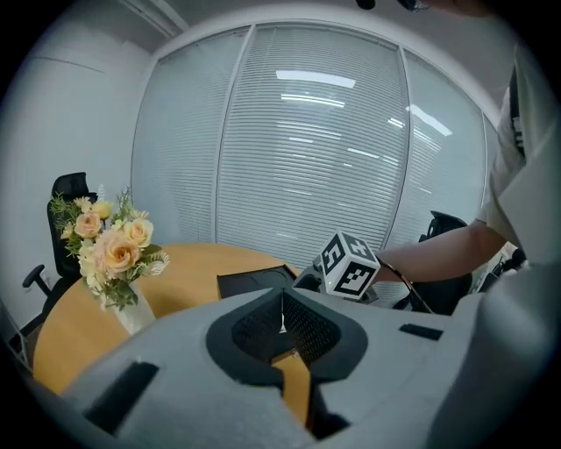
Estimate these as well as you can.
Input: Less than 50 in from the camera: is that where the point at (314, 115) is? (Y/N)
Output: Y
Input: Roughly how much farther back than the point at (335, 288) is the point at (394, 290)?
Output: Approximately 21.6 in
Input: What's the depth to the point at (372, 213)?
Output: Approximately 25.8 in
